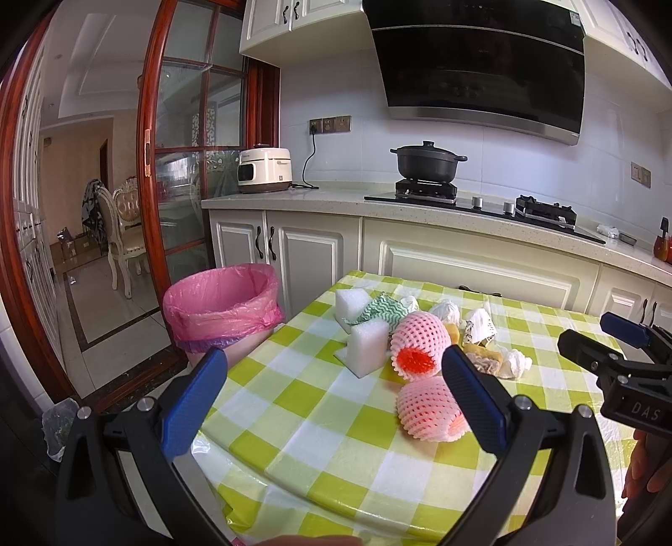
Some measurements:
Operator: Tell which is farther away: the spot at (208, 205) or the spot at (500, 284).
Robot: The spot at (208, 205) is the more distant one.
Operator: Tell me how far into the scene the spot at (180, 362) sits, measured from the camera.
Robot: About 118.5 cm.
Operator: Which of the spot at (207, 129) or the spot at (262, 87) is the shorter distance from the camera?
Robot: That's the spot at (207, 129).
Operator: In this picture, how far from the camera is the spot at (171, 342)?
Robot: Approximately 120.8 cm.
